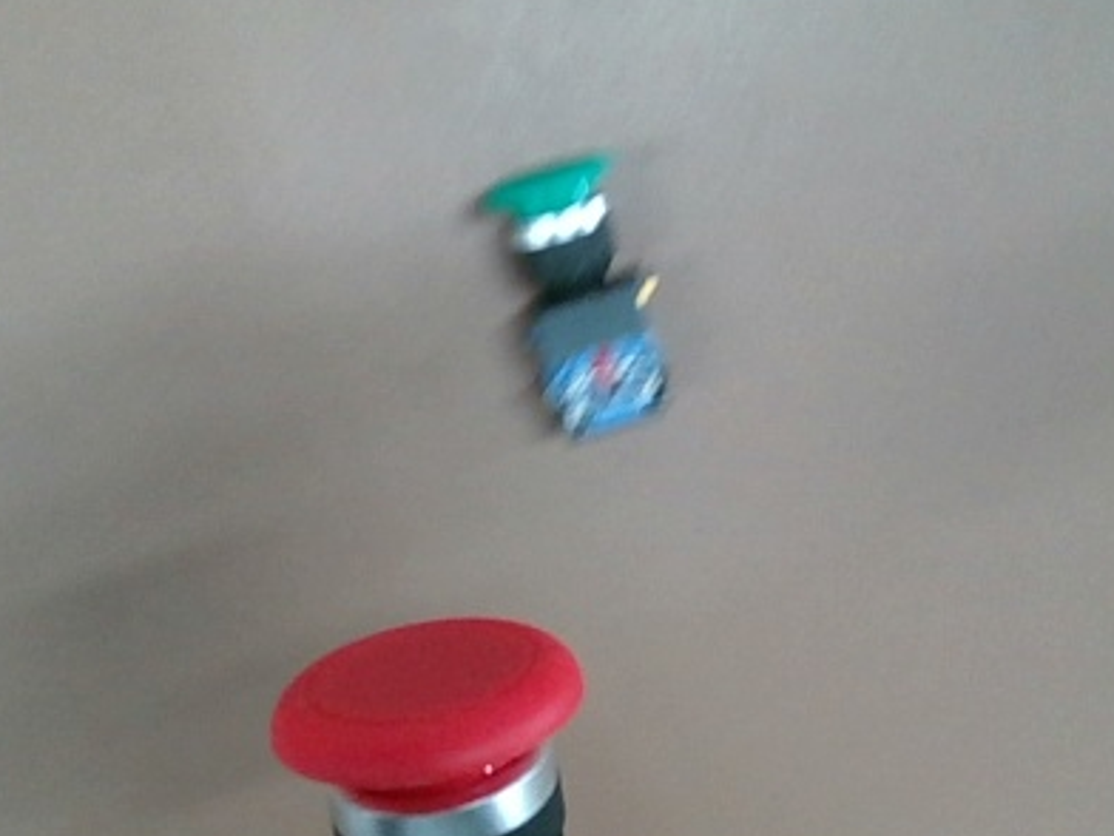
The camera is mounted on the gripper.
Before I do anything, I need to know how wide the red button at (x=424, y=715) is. Roughly 4.3 centimetres.
